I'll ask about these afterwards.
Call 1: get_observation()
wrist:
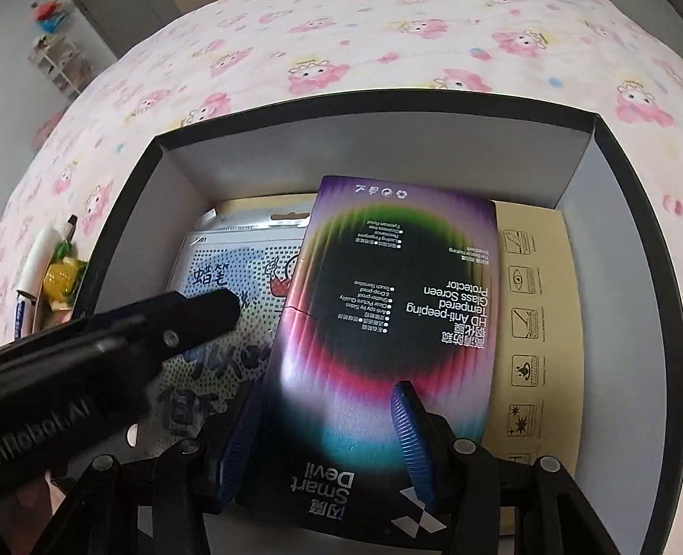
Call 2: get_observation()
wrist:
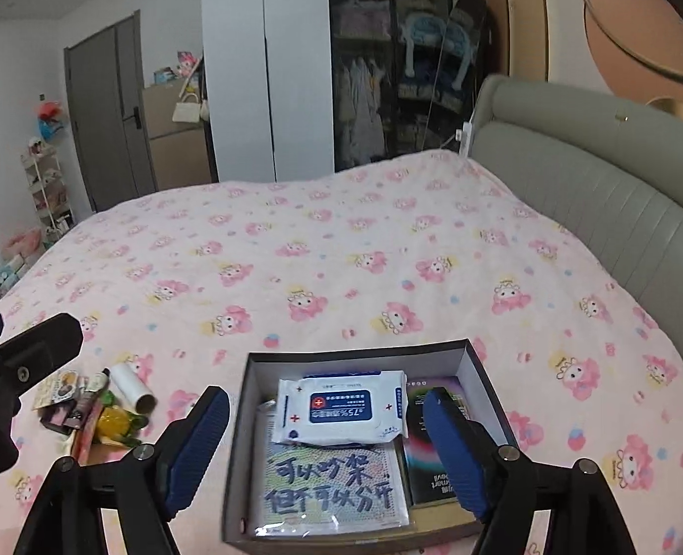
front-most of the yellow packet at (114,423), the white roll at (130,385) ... the yellow packet
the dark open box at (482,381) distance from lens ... 337 mm
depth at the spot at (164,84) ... 1491 mm
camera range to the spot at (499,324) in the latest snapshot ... 490 mm
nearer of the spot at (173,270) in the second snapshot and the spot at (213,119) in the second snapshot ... the spot at (173,270) in the second snapshot
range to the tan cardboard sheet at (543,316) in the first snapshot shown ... 152 mm
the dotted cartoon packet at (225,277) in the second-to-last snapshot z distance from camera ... 186 mm
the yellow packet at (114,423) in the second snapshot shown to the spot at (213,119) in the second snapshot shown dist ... 1870 mm
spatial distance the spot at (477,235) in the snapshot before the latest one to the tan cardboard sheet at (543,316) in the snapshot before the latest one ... 66 mm
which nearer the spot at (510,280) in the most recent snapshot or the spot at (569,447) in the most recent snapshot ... the spot at (569,447) in the most recent snapshot
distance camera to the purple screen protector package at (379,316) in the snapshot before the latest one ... 136 mm
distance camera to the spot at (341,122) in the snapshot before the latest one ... 160 mm
